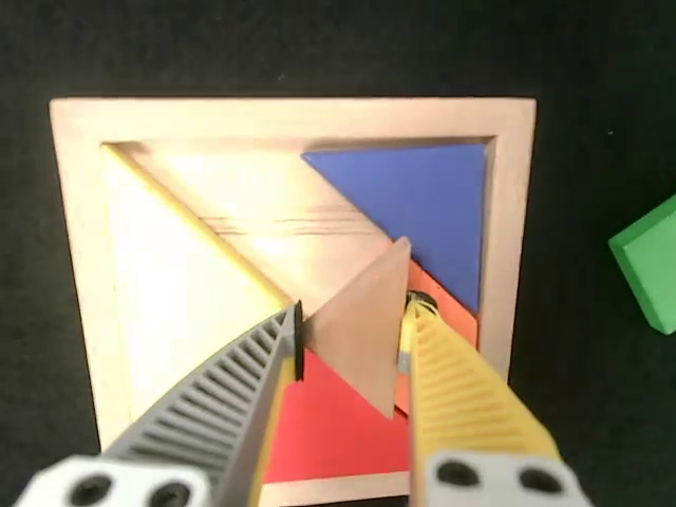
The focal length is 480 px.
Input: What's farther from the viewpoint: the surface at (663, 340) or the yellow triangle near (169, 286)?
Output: Looks like the surface at (663, 340).
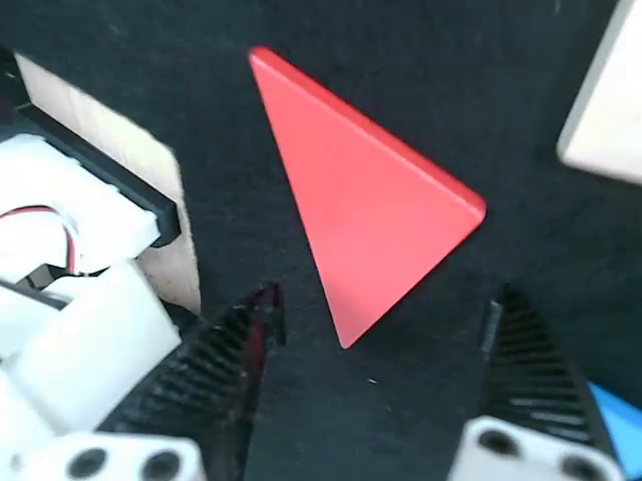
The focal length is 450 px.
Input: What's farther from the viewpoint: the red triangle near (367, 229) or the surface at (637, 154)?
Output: Looks like the red triangle near (367, 229).
